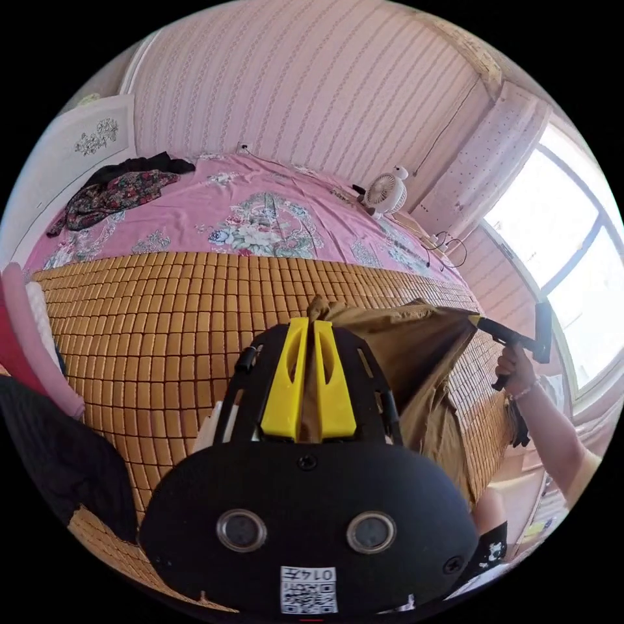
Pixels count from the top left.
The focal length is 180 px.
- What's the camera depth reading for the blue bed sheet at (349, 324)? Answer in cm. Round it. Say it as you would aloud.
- Blue bed sheet not found
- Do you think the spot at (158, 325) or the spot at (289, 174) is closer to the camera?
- The spot at (158, 325)
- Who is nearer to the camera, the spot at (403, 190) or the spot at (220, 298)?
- The spot at (220, 298)
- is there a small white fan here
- Yes
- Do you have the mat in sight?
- Yes
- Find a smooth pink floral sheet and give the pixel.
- (260, 214)
